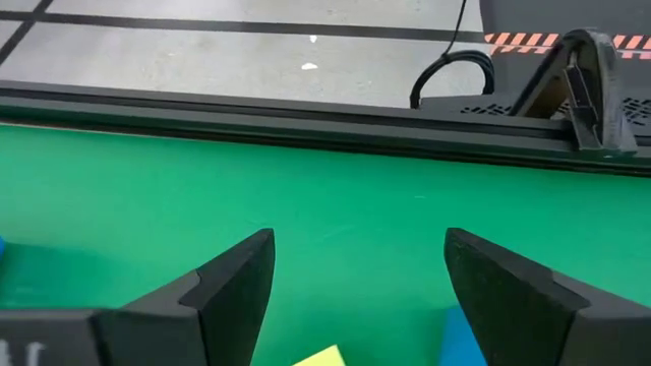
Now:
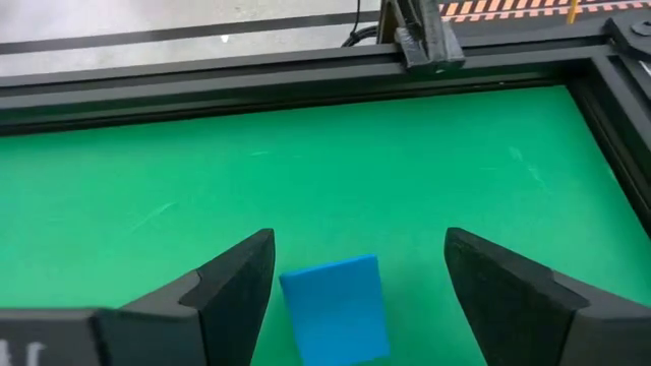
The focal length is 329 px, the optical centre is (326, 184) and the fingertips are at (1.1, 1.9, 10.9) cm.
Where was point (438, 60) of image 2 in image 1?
[611, 149]
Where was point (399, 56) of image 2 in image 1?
[565, 134]
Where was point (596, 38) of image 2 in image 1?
out of view
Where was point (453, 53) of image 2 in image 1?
[627, 144]
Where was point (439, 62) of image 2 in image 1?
[612, 150]
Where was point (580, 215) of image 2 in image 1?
out of view
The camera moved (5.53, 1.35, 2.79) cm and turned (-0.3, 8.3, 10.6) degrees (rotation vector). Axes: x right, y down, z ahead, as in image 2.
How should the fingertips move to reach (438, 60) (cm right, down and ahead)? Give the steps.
In image 1: (611, 149)
Lens distortion: small
With the camera's turn undone = (611, 149) rotated by (0.3, -8.3, -10.6) degrees = (527, 108)
Disparity in x = 527 - 438 = 89 px
Pixels from centre = 527 - 326 = 201 px
Depth = (focal length * move right - pixels from centre * move ahead) / disparity = (329 * 5.53 - 201 * 2.79) / 89 = (1819.37 - 560.79) / 89 = 1258.58 / 89 = 14.1 cm
Right of the camera = (x - centre x) * depth / focal length = (438 - 326) * 14.1 / 329 = 4.8 cm
Down from the camera = (y - centre y) * depth / focal length = (60 - 184) * 14.1 / 329 = -5.3 cm
From the fingertips = (right, down, depth) - fingertips = (4.8, -5.3, 14.1) - (1.1, 1.9, 10.9) = (3.7, -7.2, 3.2) cm
Between the fingers? no
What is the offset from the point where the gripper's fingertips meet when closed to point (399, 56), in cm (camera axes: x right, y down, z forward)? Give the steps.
In image 1: (565, 134)
Lens distortion: small
With the camera's turn undone = (565, 134) rotated by (0.3, -8.3, -10.6) degrees = (487, 101)
Disparity in x = 487 - 399 = 88 px
Pixels from centre = 487 - 326 = 161 px
Depth = (focal length * move right - pixels from centre * move ahead) / disparity = (329 * 5.53 - 161 * 2.79) / 88 = (1819.37 - 449.19) / 88 = 1370.18 / 88 = 15.6 cm
Right of the camera = (x - centre x) * depth / focal length = (399 - 326) * 15.6 / 329 = 3.5 cm
Down from the camera = (y - centre y) * depth / focal length = (56 - 184) * 15.6 / 329 = -6.1 cm
From the fingertips = (right, down, depth) - fingertips = (3.5, -6.1, 15.6) - (1.1, 1.9, 10.9) = (2.4, -8.0, 4.7) cm
Between the fingers? no
